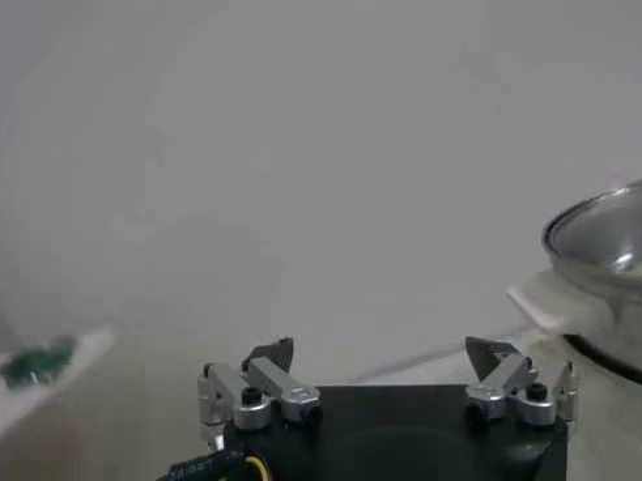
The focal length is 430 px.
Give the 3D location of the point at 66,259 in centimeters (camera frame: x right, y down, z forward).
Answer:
(-37.8, 2.9, 67.0)

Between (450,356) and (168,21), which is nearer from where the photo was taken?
(168,21)

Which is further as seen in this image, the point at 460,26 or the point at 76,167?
the point at 76,167

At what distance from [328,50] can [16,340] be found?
0.644 m

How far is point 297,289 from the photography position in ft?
2.123

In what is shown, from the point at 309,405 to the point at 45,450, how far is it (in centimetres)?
78.1

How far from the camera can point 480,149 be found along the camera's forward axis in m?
0.585

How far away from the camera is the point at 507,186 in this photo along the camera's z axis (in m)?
0.591

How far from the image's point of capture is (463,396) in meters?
0.164

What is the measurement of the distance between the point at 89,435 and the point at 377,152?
0.643 metres

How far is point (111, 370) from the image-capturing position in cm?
69.7

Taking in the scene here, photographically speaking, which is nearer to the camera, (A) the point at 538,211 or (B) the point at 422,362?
(A) the point at 538,211

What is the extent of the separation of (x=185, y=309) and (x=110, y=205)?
0.603ft

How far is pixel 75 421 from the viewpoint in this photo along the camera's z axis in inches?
28.28

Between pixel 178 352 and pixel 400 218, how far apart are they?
397mm

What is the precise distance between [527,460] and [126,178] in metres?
0.632

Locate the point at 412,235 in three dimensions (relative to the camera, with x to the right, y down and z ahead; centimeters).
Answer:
(13.3, -0.6, 61.7)

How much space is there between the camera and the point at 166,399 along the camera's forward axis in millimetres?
698

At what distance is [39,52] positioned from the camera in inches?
23.77

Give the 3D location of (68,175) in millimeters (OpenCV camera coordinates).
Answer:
(-358, -92, 642)

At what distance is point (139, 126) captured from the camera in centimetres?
61.7
